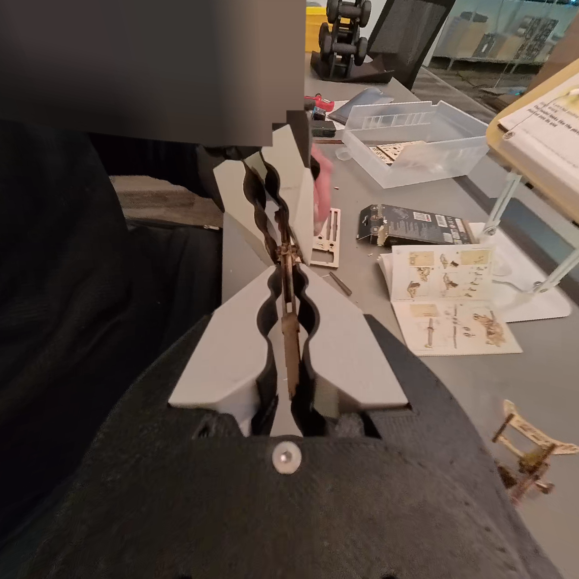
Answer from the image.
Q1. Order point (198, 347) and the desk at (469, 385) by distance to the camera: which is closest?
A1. point (198, 347)

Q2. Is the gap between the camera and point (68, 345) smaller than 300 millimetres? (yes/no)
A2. yes

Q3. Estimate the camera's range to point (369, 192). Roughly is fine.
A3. 558 millimetres

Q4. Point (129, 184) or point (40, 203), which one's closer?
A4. point (40, 203)

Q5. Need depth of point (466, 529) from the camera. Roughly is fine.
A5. 41 millimetres

